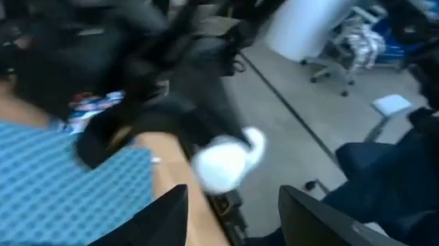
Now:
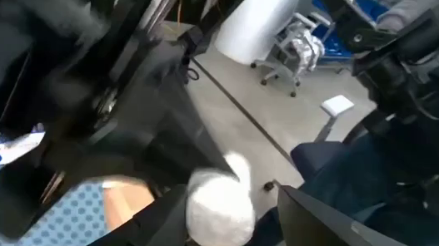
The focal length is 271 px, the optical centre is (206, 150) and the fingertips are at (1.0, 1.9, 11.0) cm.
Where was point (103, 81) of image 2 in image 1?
[162, 64]
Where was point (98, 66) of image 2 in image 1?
[156, 52]
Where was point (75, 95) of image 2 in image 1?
[142, 70]
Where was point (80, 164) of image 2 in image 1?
[144, 118]
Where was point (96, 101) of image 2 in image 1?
[154, 77]
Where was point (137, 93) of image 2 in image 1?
[184, 74]
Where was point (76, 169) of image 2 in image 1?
[140, 121]
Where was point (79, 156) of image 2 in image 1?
[141, 114]
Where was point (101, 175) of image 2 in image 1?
[156, 131]
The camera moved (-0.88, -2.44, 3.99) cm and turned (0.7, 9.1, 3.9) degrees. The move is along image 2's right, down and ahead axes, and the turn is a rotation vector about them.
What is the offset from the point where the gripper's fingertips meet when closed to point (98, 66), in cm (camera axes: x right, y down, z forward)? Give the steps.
In image 1: (156, 52)
Lens distortion: small
Without the rotation = (156, 52) rotated by (-0.7, -9.1, -3.9) degrees = (103, 57)
Parallax in y = 57 - 66 = -9 px, too small to triangulate
Depth by eye ~ 13.9 cm
Right of the camera = (x - centre x) * depth / focal length = (98 - 206) * 13.9 / 271 = -5.5 cm
Down from the camera = (y - centre y) * depth / focal length = (66 - 150) * 13.9 / 271 = -4.3 cm
Offset = (right, down, depth) - fingertips = (-5.5, -4.3, 13.9) - (1.0, 1.9, 11.0) = (-6.5, -6.2, 2.9) cm
Is that point where the fingertips would close? no
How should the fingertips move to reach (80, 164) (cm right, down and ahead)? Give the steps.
In image 1: (144, 118)
Lens distortion: small
Without the rotation = (144, 118) rotated by (-0.7, -9.1, -3.9) degrees = (95, 126)
Parallax in y = 126 - 164 = -38 px
Pixels from centre = 126 - 150 = -24 px
Depth = (focal length * move down - pixels from centre * move ahead) / parallax = (271 * (-2.44) - (-24) * 3.99) / (-38) = (-661.24 - (-95.76)) / (-38) = -565.48 / (-38) = 14.9 cm
Right of the camera = (x - centre x) * depth / focal length = (80 - 206) * 14.9 / 271 = -6.9 cm
Down from the camera = (y - centre y) * depth / focal length = (164 - 150) * 14.9 / 271 = 0.8 cm
Offset = (right, down, depth) - fingertips = (-6.9, 0.8, 14.9) - (1.0, 1.9, 11.0) = (-7.9, -1.1, 3.9) cm
Is that point where the fingertips would close? no
